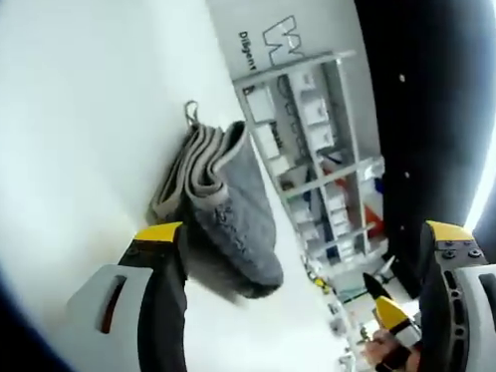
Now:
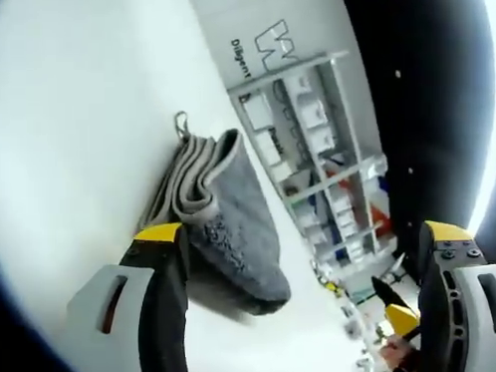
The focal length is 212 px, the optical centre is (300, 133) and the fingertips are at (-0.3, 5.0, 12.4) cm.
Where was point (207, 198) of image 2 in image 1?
[218, 184]
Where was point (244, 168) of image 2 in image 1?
[249, 158]
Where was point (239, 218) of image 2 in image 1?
[243, 205]
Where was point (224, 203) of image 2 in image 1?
[232, 190]
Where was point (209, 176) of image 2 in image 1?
[218, 163]
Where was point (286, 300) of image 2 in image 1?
[278, 286]
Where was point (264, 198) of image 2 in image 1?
[264, 189]
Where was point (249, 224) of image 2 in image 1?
[251, 211]
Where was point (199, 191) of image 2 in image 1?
[209, 177]
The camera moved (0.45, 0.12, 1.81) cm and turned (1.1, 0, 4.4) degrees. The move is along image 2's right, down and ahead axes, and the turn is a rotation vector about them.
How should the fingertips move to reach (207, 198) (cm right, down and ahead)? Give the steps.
In image 1: (218, 184)
Lens distortion: too large to triangulate
Estimated depth ≈ 13.3 cm
Right of the camera ≈ -6.5 cm
Down from the camera ≈ 4.6 cm
Offset = (right, down, depth) − fingertips = (-6.5, 4.6, 13.3) − (-0.3, 5.0, 12.4) = (-6.2, -0.4, 0.9) cm
Between the fingers? no
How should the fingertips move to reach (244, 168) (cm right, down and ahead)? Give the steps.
In image 1: (249, 158)
Lens distortion: small
Without the rotation = (249, 158) rotated by (-1.1, 0, -4.4) degrees = (251, 166)
Disparity in x = 251 − 244 = 7 px, too small to triangulate
Estimated depth ≈ 25.3 cm
Right of the camera ≈ -6.9 cm
Down from the camera ≈ 4.3 cm
Offset = (right, down, depth) − fingertips = (-6.9, 4.3, 25.3) − (-0.3, 5.0, 12.4) = (-6.6, -0.7, 12.9) cm
Between the fingers? no
